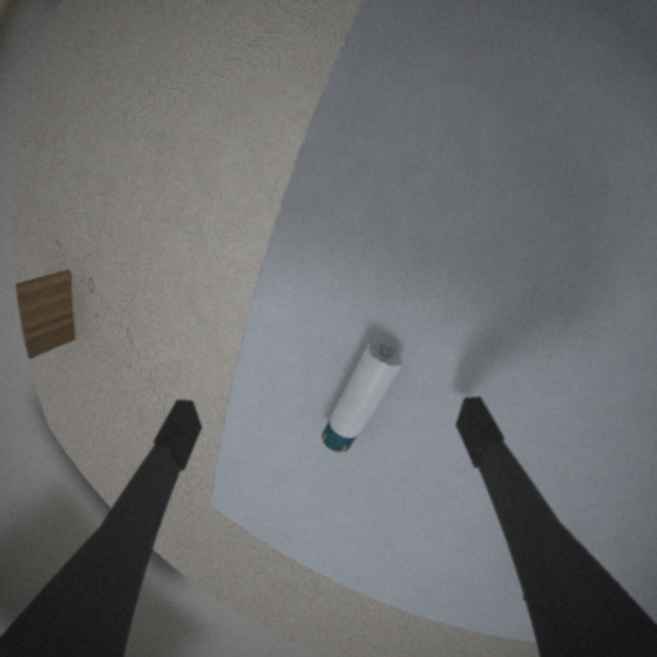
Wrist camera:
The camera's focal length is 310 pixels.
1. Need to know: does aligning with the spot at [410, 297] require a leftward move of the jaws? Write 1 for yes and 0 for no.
0
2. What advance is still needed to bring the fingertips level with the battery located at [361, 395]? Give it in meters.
approximately 0.013 meters
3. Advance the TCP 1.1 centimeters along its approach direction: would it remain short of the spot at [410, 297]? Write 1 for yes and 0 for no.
1
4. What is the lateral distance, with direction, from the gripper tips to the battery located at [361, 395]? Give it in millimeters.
right by 12 millimeters
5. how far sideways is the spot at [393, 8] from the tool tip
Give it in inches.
right by 1.0 inches
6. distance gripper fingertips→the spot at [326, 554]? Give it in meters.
approximately 0.158 meters
